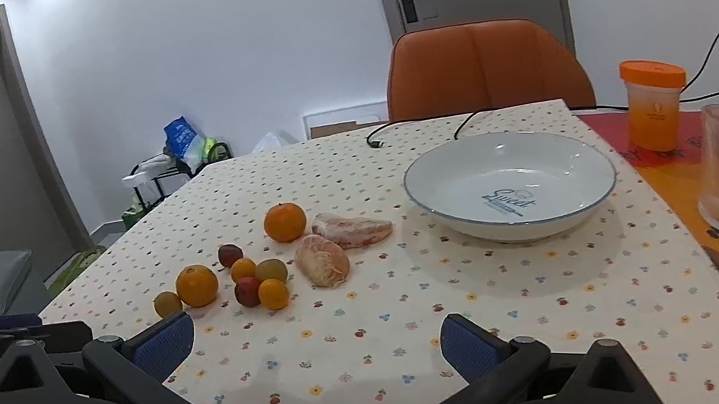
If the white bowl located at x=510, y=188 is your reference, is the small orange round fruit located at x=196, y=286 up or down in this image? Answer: Down.
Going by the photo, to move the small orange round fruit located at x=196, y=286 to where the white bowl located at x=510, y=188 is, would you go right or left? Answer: Right.
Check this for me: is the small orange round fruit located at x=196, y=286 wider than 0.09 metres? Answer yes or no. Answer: No.
